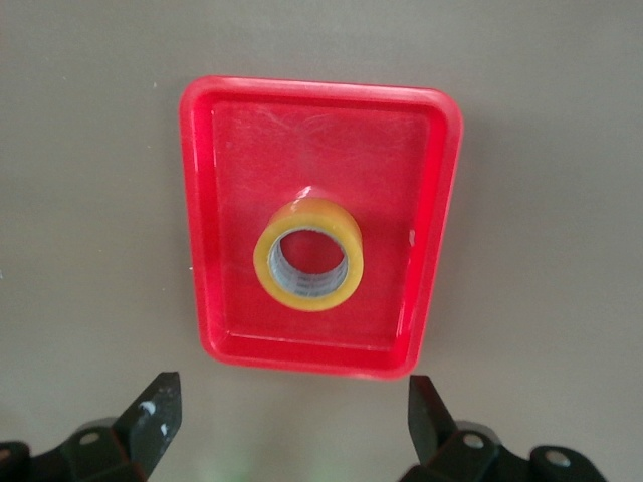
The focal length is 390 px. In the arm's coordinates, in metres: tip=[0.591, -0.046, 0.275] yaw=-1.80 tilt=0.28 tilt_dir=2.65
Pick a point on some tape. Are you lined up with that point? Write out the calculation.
Tape: pixel (304, 291)
Going straight down, the gripper lands at: (328, 211)
Offset right in the image ~ -0.026 m
Offset up in the image ~ -0.092 m
Image right, in the arm's axes = (cos(yaw), sin(yaw)) = (cos(-1.80), sin(-1.80)) = (-0.227, -0.974)
Image up, in the arm's axes = (-sin(yaw), cos(yaw)) = (0.974, -0.227)
Move = offset right * image right + offset up * image up = -0.026 * (-0.227, -0.974) + (-0.092) * (0.974, -0.227) = (-0.084, 0.046) m
Goal = tip + move = (0.591, -0.046) + (-0.084, 0.046) = (0.507, 0.000) m
Length of the move = sqrt((-0.084)**2 + 0.046**2) = 0.096 m
Lined up (within 0.02 m)? 0.096 >= 0.02, so no
